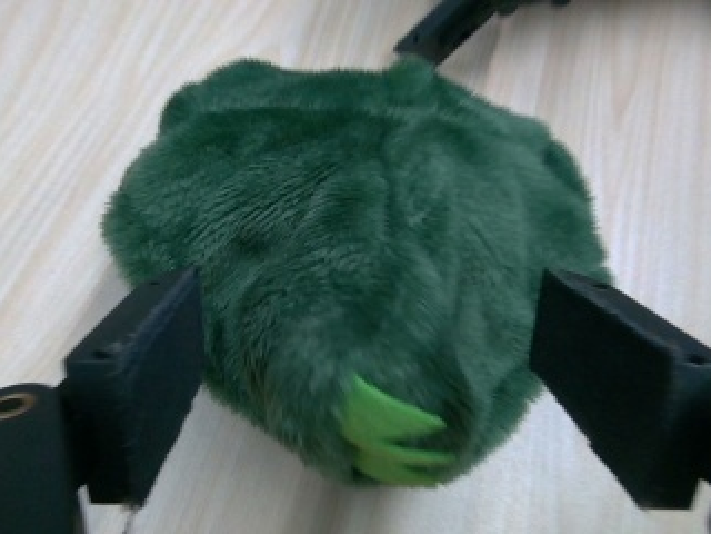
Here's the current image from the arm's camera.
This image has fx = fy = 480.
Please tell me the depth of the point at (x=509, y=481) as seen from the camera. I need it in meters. 0.166 m.
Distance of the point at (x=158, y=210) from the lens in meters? Somewhere near 0.142 m.
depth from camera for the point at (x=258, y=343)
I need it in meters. It's about 0.121 m away.
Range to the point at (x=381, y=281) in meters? Around 0.119 m.
